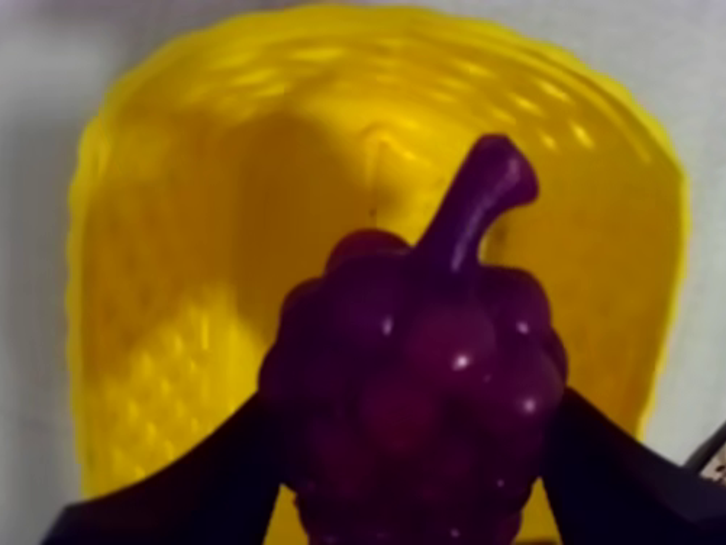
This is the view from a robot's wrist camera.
hey which is further back, the point at 200,94 or the point at 712,131
=> point at 712,131
Has the point at 613,265 got more than 4in of space between it and the camera?
=> yes
How far away from the viewer does the point at 371,123 sit? Measure in inches. Just the number.
=> 10.0
What's the z-distance of the point at 48,455 from the camera? Measure in inches. Just the number.
=> 11.9
Give me the depth of the point at 715,281. Measure in inches. Just the number.
=> 10.5
